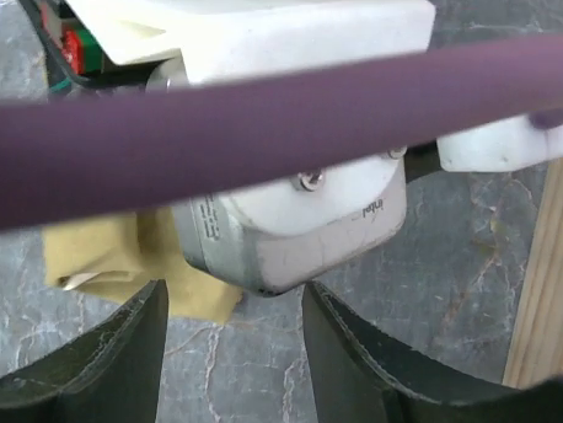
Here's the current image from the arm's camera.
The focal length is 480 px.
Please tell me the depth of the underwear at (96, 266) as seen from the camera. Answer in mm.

192 millimeters.

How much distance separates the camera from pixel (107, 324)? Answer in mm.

105 millimeters.

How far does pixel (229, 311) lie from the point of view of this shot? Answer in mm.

225 millimeters.

